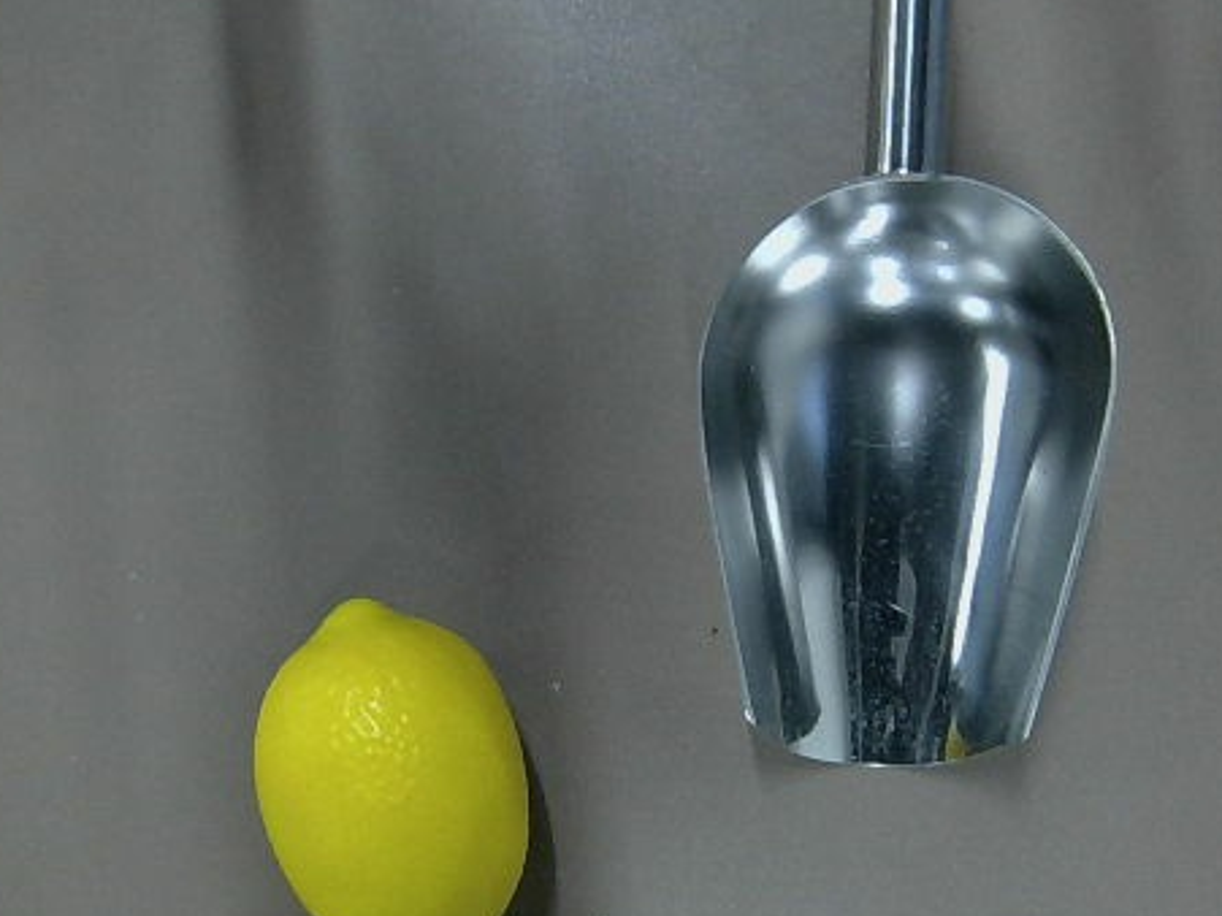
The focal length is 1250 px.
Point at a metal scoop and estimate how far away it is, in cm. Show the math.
Position in the image: (911, 470)
Edges: (708, 327), (1112, 327)
Apparent span = 1112 − 708 = 404 px
True span ≈ 9.4 cm
Distance from the camera = focal length × true span ÷ apparent span = 1250 × 9.4 ÷ 404 = 29.1 cm
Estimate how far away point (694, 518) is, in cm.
34.4
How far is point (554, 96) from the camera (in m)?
0.351
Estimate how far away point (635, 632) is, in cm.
34.3
